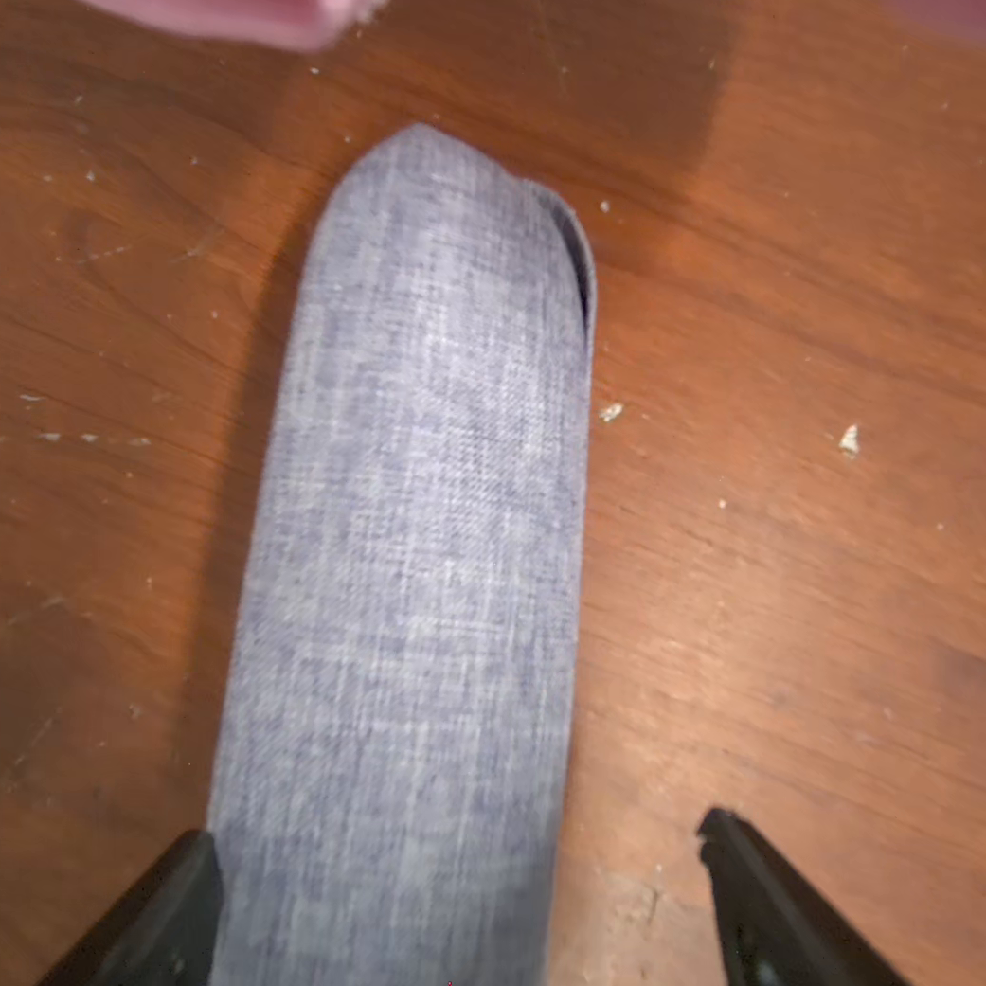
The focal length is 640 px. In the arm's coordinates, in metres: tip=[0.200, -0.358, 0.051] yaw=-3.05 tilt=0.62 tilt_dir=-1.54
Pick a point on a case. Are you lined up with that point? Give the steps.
Case: at (423, 490)
Spot straight below the gripper: (476, 809)
Gap right in the image ≈ -0.010 m
Gap up in the image ≈ 0.049 m
Image right, in the arm's axes = (cos(yaw), sin(yaw)) = (cos(-3.05), sin(-3.05)) = (-0.996, -0.091)
Image up, in the arm's axes = (-sin(yaw), cos(yaw)) = (0.091, -0.996)
Move = gap right × image right + gap up × image up = -0.010 × (-0.996, -0.091) + 0.049 × (0.091, -0.996) = (0.014, -0.048) m
New position = tip + move = (0.200, -0.358) + (0.014, -0.048) = (0.214, -0.406) m
Distance to move = √(0.014² + (-0.048)²) = 0.050 m
Lined up (within 0.02 m)? 0.050 ≥ 0.02, so no
